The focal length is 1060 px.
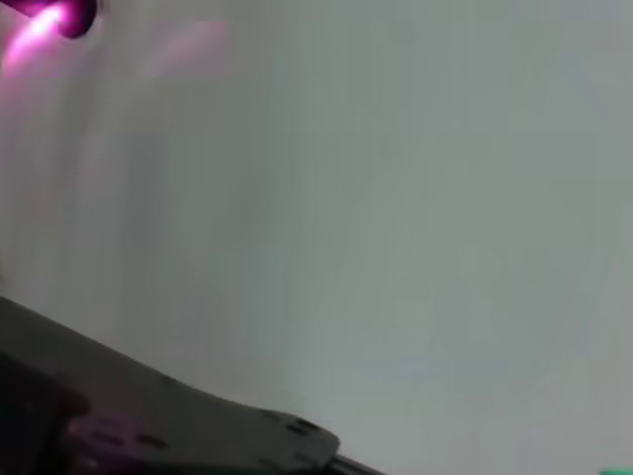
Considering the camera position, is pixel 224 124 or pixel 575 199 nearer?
pixel 575 199

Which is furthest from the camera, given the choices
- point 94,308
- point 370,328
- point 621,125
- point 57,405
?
point 94,308

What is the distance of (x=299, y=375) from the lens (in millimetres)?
700

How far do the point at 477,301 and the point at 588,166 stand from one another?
0.332 ft

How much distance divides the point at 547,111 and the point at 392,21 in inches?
5.89

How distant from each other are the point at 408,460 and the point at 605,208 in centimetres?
19.6

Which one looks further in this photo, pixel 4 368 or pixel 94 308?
pixel 94 308

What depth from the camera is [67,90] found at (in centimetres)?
105.4

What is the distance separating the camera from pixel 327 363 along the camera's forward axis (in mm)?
674

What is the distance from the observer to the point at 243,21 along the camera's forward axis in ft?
2.596

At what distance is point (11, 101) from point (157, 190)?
0.956 ft

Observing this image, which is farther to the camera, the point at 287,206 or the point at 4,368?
the point at 287,206

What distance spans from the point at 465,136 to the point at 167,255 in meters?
0.362

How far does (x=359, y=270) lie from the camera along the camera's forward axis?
652 mm

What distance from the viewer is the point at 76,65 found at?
104.2 centimetres

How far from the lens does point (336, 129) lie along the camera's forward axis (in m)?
0.684

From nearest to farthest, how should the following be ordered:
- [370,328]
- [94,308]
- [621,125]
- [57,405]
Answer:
[57,405] < [621,125] < [370,328] < [94,308]

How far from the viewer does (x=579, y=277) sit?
0.503 metres

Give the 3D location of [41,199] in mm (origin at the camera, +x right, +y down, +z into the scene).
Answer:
(-267, -37, 1070)

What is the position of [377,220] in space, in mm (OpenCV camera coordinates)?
(36, -10, 641)

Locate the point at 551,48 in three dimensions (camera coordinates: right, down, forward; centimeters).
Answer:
(11.8, -9.5, 52.8)

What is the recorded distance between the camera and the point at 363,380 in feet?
2.109

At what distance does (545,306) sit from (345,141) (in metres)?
0.204
